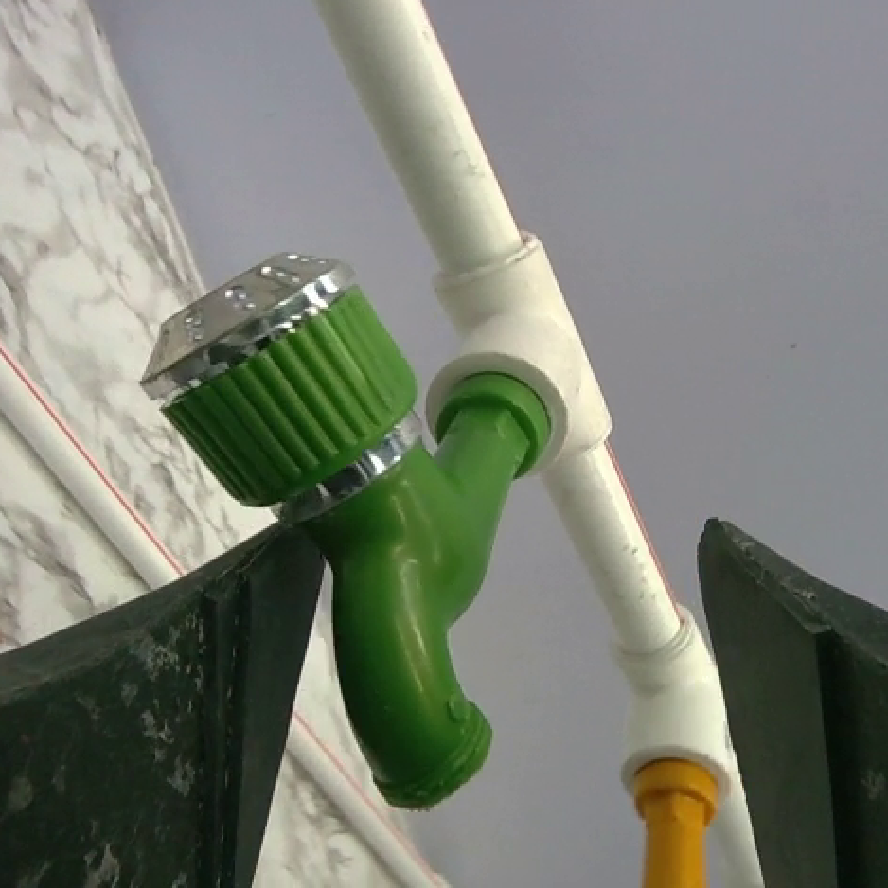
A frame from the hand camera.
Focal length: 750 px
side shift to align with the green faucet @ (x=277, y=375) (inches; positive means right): -1.3
